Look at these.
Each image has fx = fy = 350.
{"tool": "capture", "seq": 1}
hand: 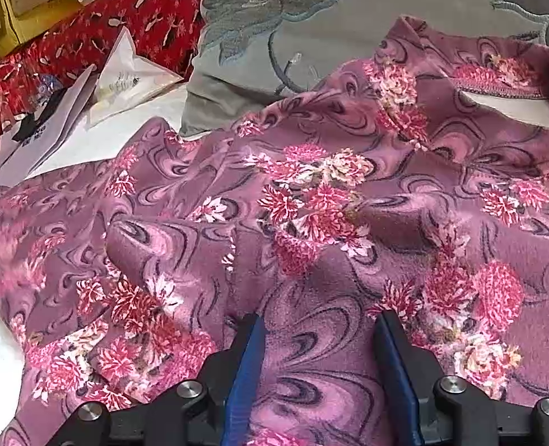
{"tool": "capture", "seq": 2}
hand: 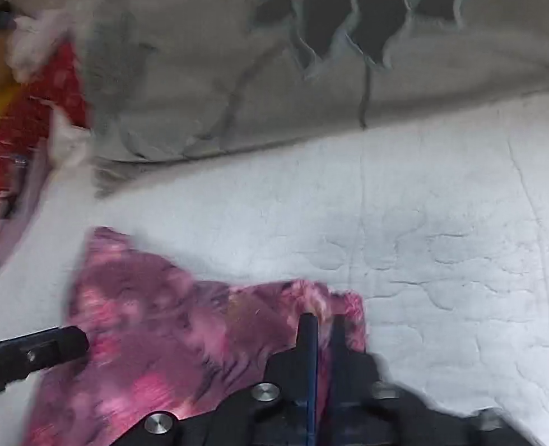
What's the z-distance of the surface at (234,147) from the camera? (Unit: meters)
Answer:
0.278 metres
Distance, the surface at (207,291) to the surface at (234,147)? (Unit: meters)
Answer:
0.156 metres
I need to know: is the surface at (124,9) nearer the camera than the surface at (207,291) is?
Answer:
No
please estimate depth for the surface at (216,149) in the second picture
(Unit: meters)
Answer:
0.285 metres
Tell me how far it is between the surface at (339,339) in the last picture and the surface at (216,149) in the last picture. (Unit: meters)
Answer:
0.217 metres
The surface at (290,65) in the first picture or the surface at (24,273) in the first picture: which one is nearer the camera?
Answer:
The surface at (24,273) in the first picture
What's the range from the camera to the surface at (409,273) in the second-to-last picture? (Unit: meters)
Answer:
0.115 metres
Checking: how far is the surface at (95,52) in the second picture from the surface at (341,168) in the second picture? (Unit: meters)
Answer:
0.307 metres
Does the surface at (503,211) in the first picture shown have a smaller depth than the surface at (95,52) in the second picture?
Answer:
Yes
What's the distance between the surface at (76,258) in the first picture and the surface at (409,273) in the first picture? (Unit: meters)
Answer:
0.170 metres
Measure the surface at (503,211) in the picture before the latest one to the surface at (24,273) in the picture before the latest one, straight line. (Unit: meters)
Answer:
0.270 metres
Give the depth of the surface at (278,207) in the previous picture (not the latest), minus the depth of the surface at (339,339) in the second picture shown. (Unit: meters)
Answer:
0.050 metres
